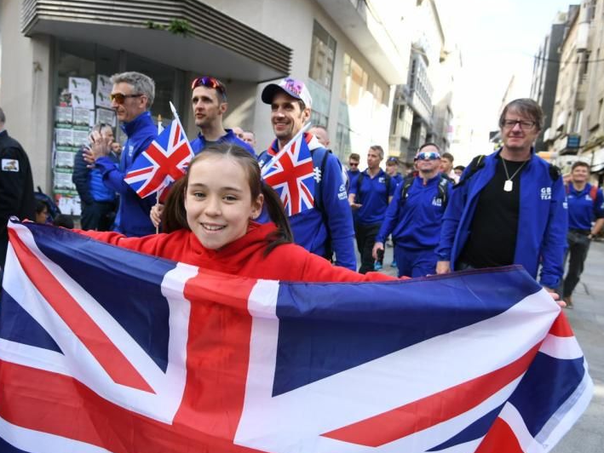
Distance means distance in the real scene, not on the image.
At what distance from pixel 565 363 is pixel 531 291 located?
0.28m

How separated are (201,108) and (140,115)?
1.78ft

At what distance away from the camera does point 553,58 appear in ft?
157

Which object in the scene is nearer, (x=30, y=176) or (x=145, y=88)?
(x=145, y=88)

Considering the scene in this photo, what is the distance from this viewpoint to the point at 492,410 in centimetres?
167

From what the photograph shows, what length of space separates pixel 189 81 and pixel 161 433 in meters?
10.6

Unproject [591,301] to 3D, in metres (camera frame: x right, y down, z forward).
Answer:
(4.44, 1.17, 7.75)

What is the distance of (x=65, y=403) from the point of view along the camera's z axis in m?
1.72

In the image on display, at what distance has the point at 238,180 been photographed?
1670 mm

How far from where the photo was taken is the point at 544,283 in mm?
3256

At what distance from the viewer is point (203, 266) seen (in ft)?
5.66

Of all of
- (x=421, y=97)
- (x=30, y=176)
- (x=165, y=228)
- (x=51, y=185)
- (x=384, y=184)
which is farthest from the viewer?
(x=421, y=97)

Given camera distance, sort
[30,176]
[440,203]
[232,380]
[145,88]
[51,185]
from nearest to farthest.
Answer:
[232,380]
[145,88]
[30,176]
[440,203]
[51,185]

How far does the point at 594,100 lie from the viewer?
93.7ft

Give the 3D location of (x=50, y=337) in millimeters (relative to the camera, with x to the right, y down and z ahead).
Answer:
(-965, 427, 1772)

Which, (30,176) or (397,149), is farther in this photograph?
(397,149)

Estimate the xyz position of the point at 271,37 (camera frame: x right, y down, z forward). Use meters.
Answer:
(-0.71, -4.31, 10.94)

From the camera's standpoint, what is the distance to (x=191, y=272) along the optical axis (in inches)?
64.6

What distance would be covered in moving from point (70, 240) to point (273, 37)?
10188mm

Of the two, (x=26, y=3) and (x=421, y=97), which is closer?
(x=26, y=3)

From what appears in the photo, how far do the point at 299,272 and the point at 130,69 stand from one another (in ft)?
30.4

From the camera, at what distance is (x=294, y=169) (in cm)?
248

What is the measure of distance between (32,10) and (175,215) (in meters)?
8.23
